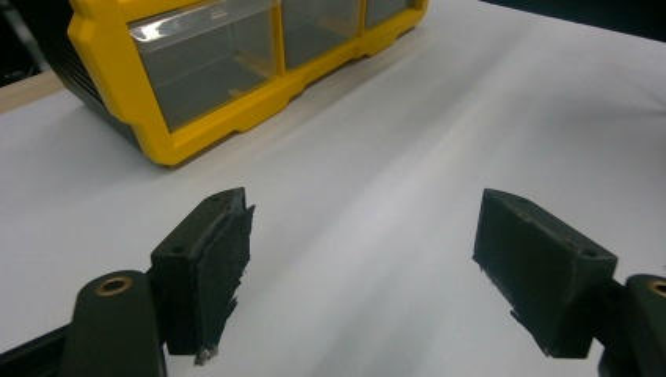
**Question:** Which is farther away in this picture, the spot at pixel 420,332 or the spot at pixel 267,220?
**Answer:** The spot at pixel 267,220.

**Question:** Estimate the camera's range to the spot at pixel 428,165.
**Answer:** 280 mm.

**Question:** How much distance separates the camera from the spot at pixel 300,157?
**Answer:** 281 mm.

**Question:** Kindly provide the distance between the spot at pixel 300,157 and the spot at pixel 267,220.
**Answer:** 67 mm.

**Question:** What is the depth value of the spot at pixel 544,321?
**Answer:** 76 mm.

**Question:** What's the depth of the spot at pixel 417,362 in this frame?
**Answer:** 180 mm.

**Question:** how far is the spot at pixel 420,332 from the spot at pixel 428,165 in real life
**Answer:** 137 mm.

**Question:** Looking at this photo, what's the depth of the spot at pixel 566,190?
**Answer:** 267 mm.

